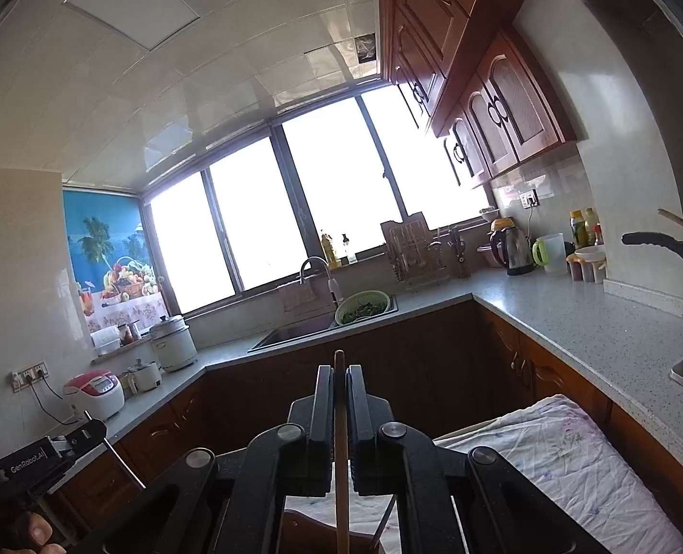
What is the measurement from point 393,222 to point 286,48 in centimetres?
122.3

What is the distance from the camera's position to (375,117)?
1.95 metres

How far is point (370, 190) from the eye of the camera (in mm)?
2004

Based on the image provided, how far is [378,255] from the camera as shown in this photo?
1.83 m

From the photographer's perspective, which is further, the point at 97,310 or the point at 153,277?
the point at 153,277

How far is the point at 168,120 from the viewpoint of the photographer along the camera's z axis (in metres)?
1.46

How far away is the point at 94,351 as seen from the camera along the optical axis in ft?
4.06

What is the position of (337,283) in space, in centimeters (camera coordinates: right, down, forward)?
(-2.5, 4.0, 176.2)

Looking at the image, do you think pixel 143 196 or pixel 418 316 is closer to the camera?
pixel 418 316

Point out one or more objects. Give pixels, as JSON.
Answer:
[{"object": "wooden chopstick", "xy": [341, 485]}]

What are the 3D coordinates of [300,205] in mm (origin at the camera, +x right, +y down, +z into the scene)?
(-290, -519, 2074)

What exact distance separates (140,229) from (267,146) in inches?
51.33

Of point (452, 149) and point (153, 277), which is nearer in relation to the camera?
point (452, 149)

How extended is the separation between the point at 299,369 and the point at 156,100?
66.75 inches

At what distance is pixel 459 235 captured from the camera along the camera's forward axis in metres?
1.54

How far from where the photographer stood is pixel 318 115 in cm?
199.9

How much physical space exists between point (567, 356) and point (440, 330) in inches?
31.33

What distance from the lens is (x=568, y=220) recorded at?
3.376 feet
